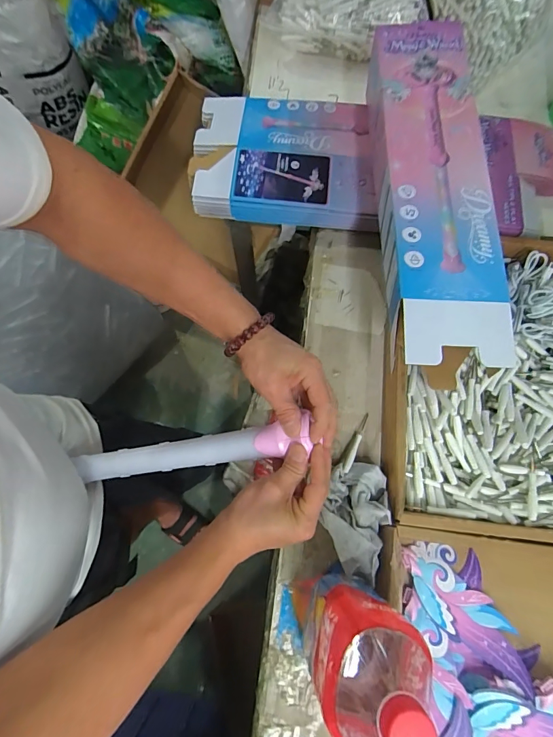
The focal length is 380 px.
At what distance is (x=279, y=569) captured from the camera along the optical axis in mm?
445

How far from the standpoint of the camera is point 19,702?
23.0 centimetres

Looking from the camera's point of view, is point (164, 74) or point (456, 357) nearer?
point (456, 357)

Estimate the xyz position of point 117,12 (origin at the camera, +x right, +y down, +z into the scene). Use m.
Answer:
(-0.378, -0.845, 0.907)

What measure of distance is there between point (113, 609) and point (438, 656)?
1.088ft

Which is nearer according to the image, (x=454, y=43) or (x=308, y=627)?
(x=308, y=627)

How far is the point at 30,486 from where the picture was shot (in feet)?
0.952

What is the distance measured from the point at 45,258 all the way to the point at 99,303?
0.184 m

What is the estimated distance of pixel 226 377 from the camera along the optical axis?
4.185 feet

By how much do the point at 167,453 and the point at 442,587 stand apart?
1.115ft

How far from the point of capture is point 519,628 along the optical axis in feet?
1.411

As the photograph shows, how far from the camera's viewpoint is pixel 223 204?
553 mm

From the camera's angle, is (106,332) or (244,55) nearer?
(244,55)

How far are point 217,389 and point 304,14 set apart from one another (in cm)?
94.1

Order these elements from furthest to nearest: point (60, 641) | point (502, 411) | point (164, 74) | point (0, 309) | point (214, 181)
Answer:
1. point (164, 74)
2. point (0, 309)
3. point (214, 181)
4. point (502, 411)
5. point (60, 641)

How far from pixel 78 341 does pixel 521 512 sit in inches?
36.80

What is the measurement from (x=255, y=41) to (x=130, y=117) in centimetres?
38.3

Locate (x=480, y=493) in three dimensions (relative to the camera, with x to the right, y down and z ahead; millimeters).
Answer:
(235, 144, 440)

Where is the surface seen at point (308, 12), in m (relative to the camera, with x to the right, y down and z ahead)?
(0.052, -0.584, 0.627)

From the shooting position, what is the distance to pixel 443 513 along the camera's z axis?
1.406ft

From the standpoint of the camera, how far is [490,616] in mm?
419

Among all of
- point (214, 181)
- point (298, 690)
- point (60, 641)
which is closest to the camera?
point (60, 641)

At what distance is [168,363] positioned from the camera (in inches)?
50.05
